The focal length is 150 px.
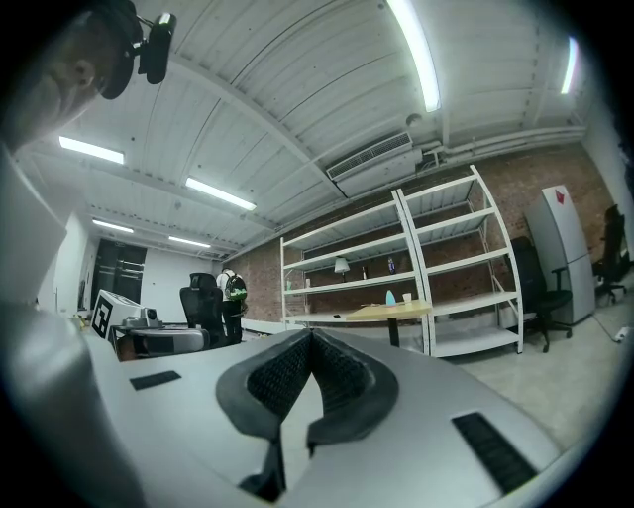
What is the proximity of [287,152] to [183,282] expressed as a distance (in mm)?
5576

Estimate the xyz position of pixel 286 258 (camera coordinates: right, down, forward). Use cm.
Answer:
(-63.1, 6.3, 344.5)

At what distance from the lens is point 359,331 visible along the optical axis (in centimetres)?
219.7

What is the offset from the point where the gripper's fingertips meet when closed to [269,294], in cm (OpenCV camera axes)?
(-108.5, 90.0, 347.8)

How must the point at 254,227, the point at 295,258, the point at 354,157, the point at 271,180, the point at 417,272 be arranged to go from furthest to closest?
1. the point at 254,227
2. the point at 295,258
3. the point at 271,180
4. the point at 354,157
5. the point at 417,272

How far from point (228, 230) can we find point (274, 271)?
1871 millimetres

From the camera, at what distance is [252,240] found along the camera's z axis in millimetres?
4711

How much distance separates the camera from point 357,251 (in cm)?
193.4

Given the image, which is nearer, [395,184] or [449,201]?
[449,201]

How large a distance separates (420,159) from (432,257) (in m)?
1.41

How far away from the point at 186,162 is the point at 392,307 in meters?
3.23

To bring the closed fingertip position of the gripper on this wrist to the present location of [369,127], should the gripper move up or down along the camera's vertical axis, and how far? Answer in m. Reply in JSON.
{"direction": "up", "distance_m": 1.677}

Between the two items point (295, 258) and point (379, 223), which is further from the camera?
point (295, 258)

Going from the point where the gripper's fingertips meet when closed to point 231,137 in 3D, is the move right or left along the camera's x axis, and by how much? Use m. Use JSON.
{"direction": "left", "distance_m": 1.069}

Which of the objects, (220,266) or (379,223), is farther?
(220,266)

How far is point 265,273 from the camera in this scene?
3824 millimetres

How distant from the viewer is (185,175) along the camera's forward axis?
6.041ft

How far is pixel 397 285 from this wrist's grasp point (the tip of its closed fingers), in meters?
2.25

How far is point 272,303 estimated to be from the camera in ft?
11.39

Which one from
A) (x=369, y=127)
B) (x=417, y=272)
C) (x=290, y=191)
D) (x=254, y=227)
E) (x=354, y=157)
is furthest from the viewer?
(x=254, y=227)

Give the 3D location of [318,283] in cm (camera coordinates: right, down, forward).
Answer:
(8.5, 52.2, 281.2)

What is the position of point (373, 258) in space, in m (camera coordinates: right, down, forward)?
(0.945, 0.043, 2.269)

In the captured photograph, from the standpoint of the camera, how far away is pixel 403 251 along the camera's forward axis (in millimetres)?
1996

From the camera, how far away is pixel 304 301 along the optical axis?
9.334 feet

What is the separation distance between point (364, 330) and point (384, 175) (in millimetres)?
2448

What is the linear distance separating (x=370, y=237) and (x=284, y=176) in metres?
1.76

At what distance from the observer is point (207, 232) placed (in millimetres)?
3825
